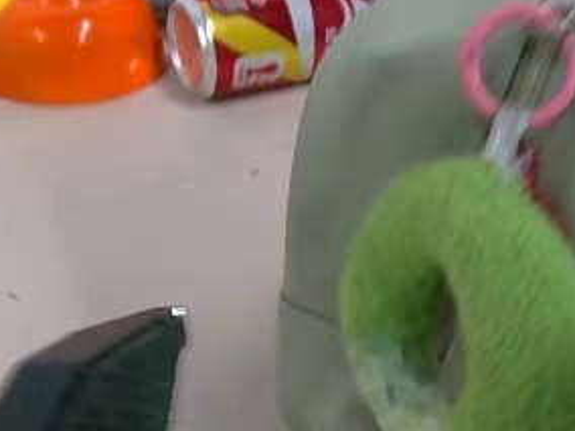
(1) distance camera the small lime-green fuzzy plush keychain located at (474, 330)
Solution: approx. 0.113 meters
(2) distance camera point (541, 94)
Solution: approx. 0.142 meters
(3) distance camera point (359, 357)
Solution: approx. 0.135 meters
(4) distance camera point (442, 243)
Solution: approx. 0.123 meters
(5) distance camera point (432, 65)
Solution: approx. 0.157 meters
(6) distance camera point (355, 276)
Solution: approx. 0.137 meters
(7) Could you estimate how much farther point (541, 245) is from the camera than point (43, 391)?
Solution: approx. 0.040 meters
